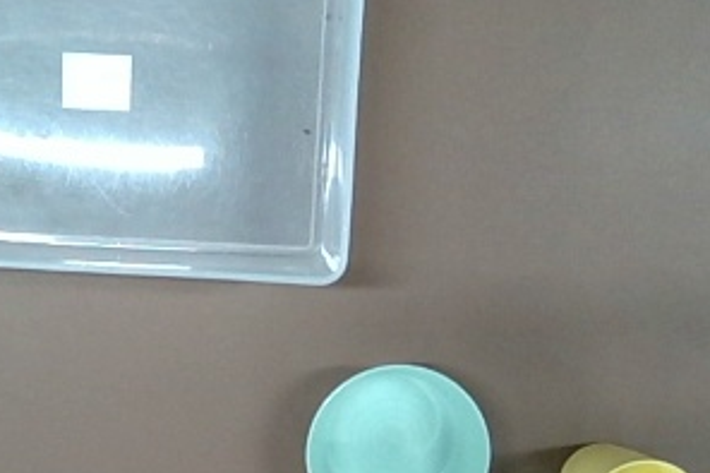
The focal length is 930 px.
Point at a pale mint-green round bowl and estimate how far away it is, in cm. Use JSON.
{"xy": [399, 445], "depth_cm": 64.8}
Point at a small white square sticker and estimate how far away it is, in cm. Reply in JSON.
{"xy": [94, 80], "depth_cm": 60.9}
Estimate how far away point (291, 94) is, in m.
0.61
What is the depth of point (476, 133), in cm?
61.6
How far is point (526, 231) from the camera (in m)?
0.63
